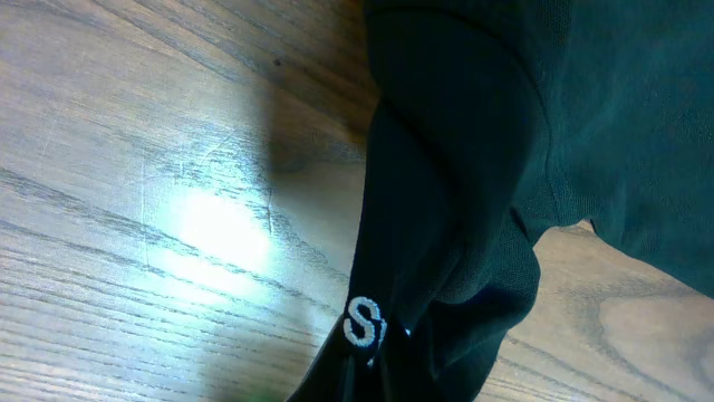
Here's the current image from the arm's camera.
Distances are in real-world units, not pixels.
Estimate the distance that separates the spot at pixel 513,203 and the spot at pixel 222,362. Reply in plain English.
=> The distance is about 16.3 cm.
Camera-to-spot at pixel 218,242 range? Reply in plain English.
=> Its depth is about 15.8 cm.
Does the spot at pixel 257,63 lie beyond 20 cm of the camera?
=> No.
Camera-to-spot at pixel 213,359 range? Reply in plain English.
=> It's roughly 17.4 cm from the lens.
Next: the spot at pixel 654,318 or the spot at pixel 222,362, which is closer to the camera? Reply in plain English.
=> The spot at pixel 222,362 is closest.
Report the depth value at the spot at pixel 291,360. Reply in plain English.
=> That's 18.1 cm.
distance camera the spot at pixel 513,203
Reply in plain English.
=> Around 18.0 cm.
